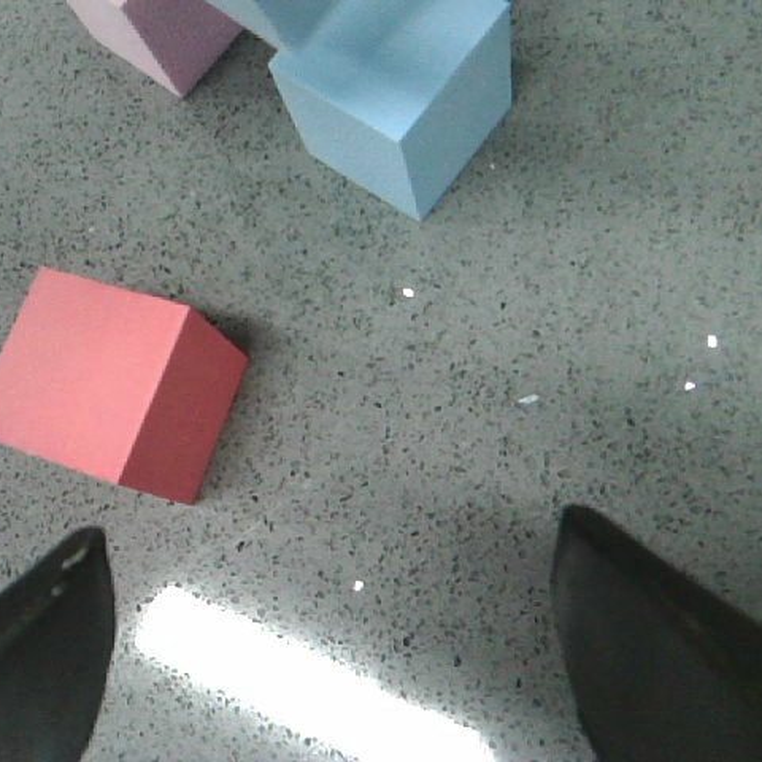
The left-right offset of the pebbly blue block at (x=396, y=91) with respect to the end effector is 1.9 centimetres to the right.
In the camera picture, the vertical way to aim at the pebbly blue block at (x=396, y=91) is up.
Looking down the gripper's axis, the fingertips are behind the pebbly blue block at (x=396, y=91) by 17.5 centimetres.
